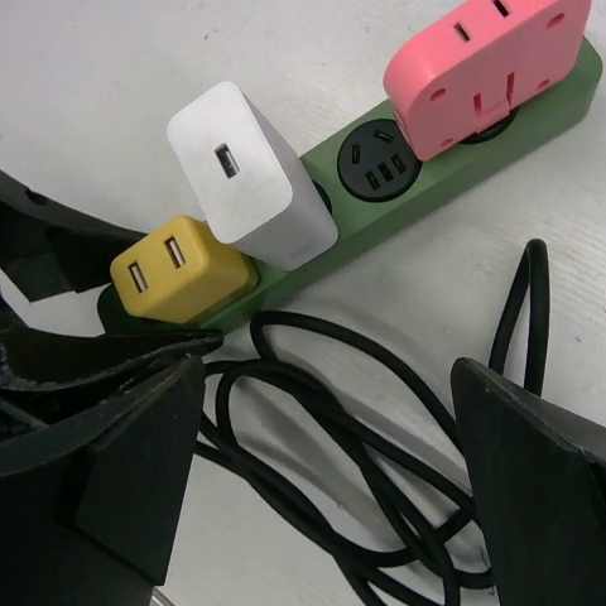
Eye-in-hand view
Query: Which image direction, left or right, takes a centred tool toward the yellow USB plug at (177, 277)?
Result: left
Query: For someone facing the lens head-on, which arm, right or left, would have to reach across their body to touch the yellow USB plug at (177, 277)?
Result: left
